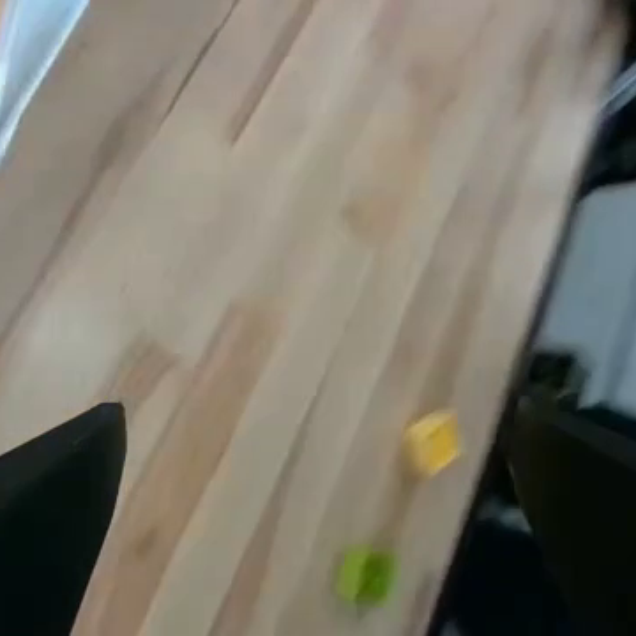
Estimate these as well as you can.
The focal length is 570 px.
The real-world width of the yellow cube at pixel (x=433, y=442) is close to 41 millimeters.
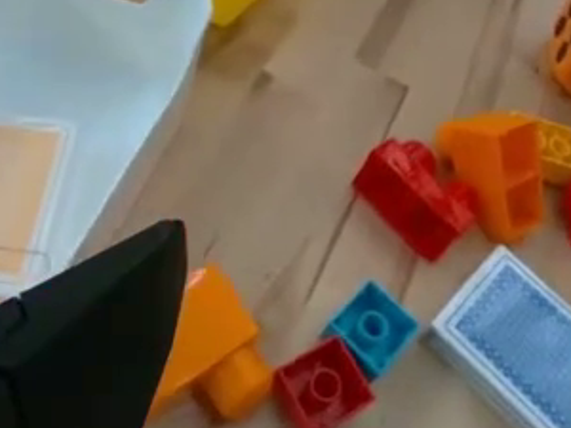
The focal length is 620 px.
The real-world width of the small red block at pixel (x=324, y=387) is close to 39 millimeters.
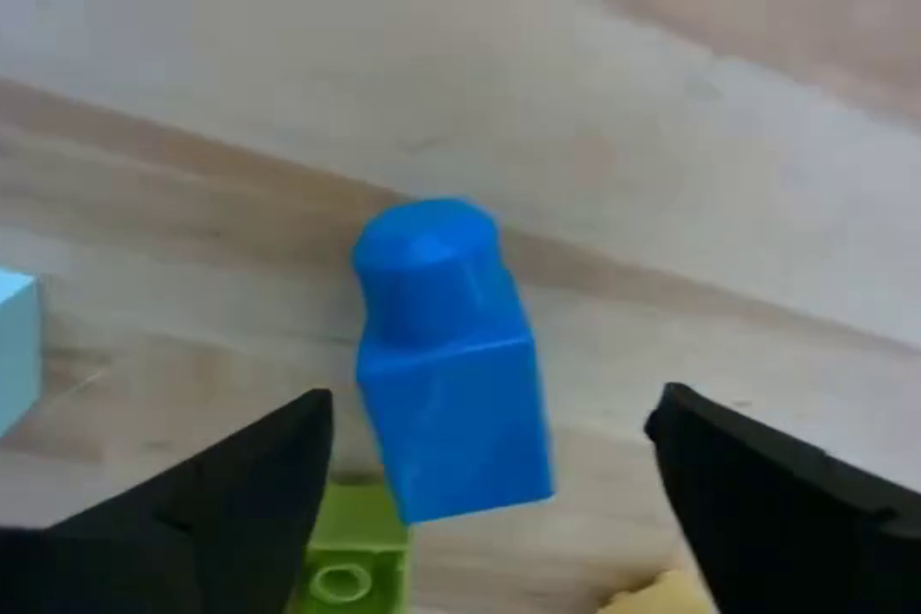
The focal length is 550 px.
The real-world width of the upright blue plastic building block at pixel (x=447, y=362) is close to 30 millimeters.
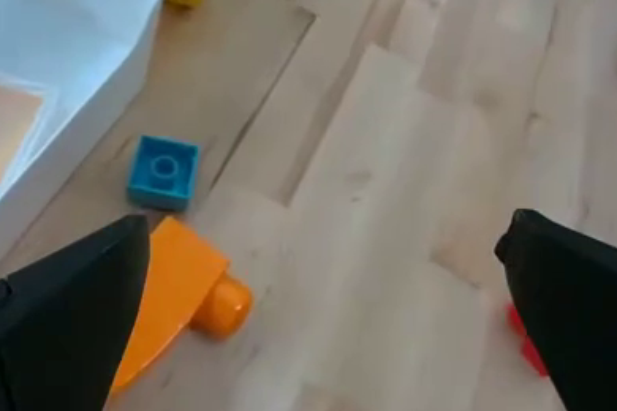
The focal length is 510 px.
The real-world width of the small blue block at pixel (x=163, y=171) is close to 33 millimeters.
